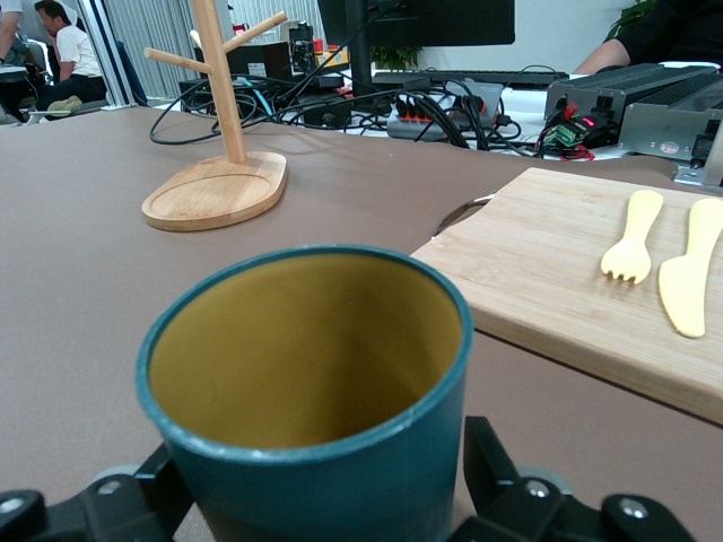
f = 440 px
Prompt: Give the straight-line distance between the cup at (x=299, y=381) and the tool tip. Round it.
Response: Estimated at 0.03m.

